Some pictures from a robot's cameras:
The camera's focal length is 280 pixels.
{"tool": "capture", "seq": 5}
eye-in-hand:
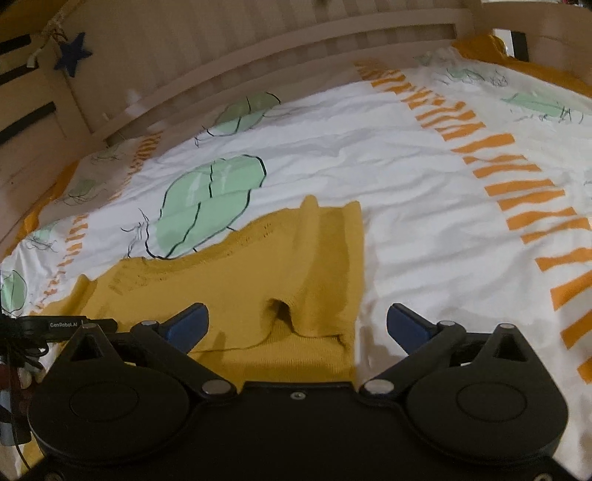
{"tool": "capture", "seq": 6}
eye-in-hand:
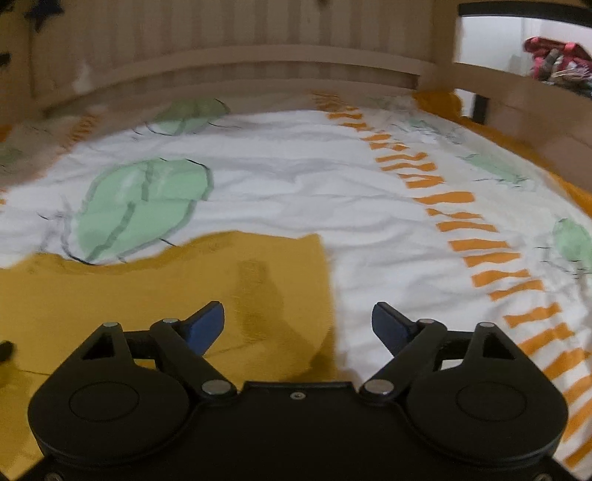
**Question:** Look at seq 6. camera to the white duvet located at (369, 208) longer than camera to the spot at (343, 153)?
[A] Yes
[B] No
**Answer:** B

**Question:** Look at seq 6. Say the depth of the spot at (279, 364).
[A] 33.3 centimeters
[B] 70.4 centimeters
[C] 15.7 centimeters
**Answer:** C

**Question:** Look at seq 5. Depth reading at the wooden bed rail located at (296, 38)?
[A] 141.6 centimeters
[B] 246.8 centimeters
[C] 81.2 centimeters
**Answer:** C

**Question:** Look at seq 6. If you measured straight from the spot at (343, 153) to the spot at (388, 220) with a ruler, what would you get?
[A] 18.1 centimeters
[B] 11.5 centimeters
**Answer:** A

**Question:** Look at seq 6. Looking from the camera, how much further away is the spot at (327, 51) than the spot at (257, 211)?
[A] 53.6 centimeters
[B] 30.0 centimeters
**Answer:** A

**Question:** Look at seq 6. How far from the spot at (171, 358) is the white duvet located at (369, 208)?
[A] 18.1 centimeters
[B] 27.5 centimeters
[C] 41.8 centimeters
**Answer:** B

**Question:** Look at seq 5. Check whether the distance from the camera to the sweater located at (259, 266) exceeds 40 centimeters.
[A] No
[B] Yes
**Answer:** A

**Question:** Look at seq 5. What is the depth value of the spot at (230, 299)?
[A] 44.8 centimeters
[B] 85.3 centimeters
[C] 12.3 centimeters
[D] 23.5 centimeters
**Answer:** D

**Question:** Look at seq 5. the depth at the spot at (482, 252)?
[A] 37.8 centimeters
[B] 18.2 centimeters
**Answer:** B

